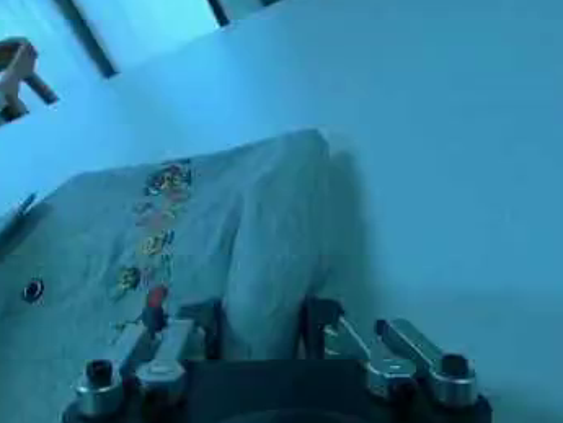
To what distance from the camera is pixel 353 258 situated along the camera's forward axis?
22.6cm

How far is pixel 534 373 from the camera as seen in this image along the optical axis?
159mm

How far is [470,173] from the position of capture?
0.230 meters

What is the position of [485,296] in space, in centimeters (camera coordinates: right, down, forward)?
(6.7, 2.8, 18.3)

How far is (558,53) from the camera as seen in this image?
267 mm

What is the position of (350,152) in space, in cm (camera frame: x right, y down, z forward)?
(3.4, -3.0, 27.8)

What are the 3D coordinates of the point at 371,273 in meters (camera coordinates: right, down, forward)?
(0.034, 0.024, 0.213)

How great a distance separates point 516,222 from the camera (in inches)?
7.91

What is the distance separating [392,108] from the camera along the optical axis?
29.7 centimetres

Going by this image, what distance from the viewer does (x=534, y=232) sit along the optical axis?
195 mm

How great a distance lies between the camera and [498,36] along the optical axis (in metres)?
0.300

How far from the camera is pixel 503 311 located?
0.177 m
